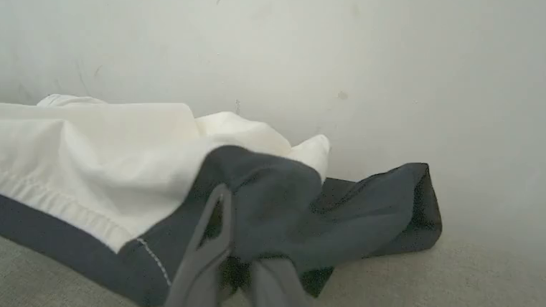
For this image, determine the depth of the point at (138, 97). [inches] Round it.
19 in
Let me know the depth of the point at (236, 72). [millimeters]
412 mm
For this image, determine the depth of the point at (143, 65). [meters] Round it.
0.45 m
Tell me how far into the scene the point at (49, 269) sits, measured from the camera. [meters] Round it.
0.20 m
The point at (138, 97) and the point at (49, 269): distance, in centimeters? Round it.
33 cm
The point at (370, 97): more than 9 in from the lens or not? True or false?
True
